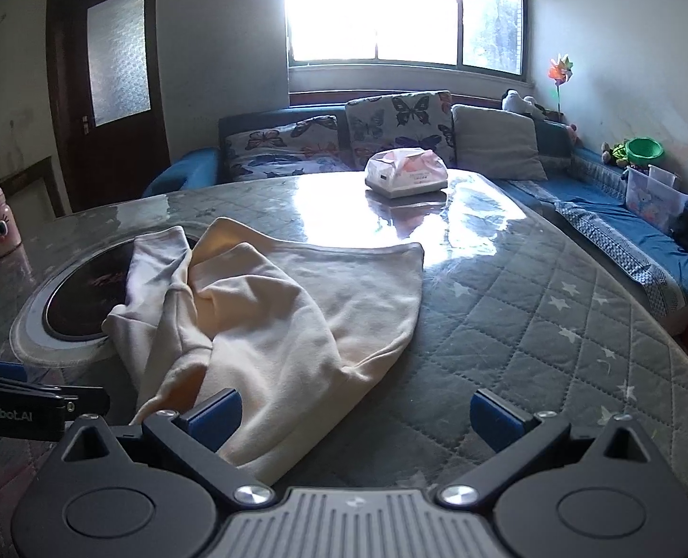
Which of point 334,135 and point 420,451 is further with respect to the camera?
point 334,135

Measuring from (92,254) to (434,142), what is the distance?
1.820 metres

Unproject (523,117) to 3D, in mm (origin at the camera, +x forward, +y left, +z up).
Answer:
(1885, -1127, 1060)

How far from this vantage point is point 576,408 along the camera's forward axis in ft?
0.635

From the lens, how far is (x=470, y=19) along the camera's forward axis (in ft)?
7.439

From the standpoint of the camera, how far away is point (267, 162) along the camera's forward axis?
1.678m

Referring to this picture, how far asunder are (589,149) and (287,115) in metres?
2.078

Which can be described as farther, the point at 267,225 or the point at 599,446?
the point at 267,225

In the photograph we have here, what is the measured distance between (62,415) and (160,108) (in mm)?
2216

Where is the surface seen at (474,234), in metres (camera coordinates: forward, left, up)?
(0.427, -0.165, 0.059)

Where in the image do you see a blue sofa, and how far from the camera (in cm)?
[617,230], 124.2 cm

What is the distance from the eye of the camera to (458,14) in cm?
223.0

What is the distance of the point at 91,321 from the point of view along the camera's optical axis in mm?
304

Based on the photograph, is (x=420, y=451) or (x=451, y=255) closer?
(x=420, y=451)

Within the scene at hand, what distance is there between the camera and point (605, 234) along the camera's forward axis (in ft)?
4.056

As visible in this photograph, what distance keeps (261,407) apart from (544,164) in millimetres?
2385

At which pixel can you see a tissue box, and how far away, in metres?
[406,176], 0.535 metres

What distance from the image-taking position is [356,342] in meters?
0.255

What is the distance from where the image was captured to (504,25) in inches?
90.32
